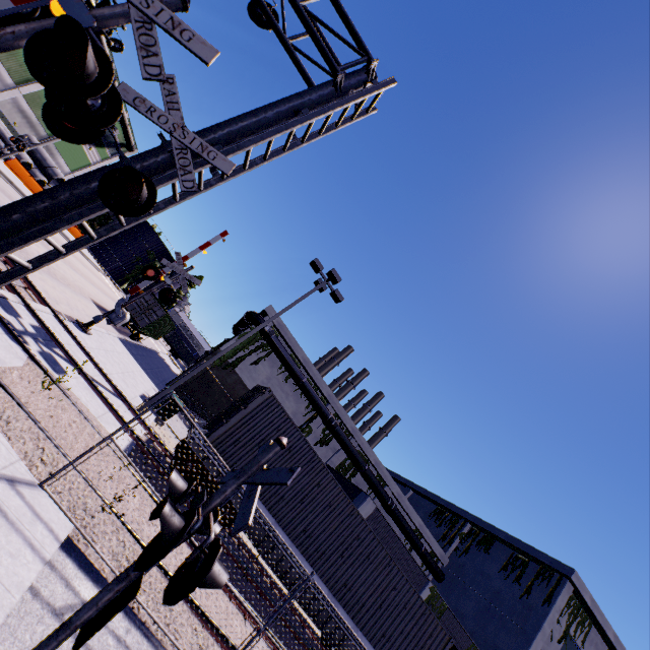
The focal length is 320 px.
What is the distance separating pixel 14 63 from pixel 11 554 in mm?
47118

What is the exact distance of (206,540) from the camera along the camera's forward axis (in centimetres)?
211

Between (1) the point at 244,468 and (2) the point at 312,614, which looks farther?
(2) the point at 312,614

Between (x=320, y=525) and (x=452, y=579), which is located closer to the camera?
(x=320, y=525)

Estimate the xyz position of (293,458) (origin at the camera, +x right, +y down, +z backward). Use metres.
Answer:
(-1.11, 4.65, -11.32)

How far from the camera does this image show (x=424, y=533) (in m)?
31.9

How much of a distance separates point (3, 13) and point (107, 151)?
58.1 m

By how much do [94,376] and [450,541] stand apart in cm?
3738

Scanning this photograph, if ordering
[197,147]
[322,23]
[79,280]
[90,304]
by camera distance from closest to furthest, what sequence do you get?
1. [197,147]
2. [322,23]
3. [90,304]
4. [79,280]

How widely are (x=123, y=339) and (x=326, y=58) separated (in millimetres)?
21439

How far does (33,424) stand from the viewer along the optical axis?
17.8 ft

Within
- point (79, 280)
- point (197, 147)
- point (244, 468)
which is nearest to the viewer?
point (244, 468)

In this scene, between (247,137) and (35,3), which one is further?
(247,137)

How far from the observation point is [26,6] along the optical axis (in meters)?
3.49

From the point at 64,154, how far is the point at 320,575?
57.9 meters

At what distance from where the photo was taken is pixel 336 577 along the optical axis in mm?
11398

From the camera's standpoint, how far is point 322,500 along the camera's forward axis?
11523 millimetres

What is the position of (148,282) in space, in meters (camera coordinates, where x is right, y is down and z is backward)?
(-7.95, -1.90, -14.66)

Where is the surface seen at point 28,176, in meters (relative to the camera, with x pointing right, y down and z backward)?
(-28.82, -14.49, -31.64)

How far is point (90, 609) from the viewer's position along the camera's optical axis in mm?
2088

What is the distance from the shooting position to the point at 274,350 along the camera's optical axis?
28094 millimetres

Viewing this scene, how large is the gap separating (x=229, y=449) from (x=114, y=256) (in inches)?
2727

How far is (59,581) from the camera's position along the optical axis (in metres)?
4.12
